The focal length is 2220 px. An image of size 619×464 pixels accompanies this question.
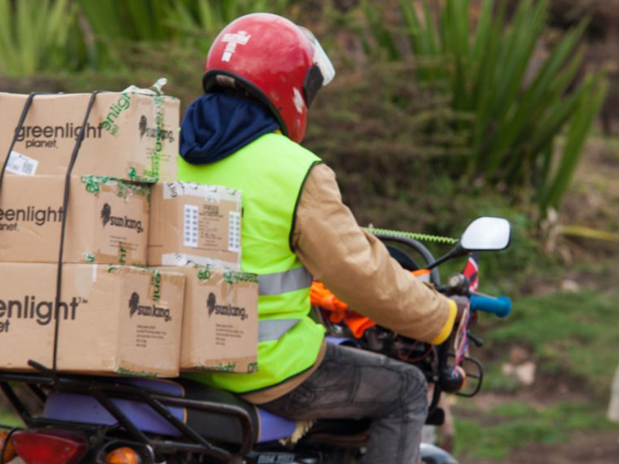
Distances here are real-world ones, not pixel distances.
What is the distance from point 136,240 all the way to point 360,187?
13464 millimetres

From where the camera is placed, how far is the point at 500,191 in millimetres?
22288

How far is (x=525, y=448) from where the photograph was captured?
15.1 m

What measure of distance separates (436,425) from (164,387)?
2.24 m

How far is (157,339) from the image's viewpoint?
19.4 feet

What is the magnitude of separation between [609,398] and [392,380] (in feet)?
32.4

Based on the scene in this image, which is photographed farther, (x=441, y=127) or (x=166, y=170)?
(x=441, y=127)

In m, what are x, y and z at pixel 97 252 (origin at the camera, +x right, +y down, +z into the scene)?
(-0.55, 0.05, 5.81)

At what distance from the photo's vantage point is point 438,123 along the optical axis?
2036 cm

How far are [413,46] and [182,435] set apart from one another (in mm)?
16029

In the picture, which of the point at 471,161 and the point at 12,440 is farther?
the point at 471,161

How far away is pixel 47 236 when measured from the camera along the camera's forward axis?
5.88 m

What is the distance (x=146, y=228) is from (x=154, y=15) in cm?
1763

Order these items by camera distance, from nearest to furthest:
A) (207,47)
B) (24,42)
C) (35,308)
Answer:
1. (35,308)
2. (207,47)
3. (24,42)

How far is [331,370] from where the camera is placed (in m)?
7.02

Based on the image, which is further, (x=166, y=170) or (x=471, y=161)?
(x=471, y=161)

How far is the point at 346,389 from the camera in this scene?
709cm

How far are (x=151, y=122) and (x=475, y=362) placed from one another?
2217mm

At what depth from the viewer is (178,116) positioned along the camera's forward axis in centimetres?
659

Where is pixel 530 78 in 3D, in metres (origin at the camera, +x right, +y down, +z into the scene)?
(2.73, -1.90, 27.47)

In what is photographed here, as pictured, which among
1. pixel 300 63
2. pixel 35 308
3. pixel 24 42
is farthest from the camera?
pixel 24 42

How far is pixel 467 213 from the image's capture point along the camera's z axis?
20.6 metres

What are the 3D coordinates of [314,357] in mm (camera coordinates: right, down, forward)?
(16, 386, 6848)
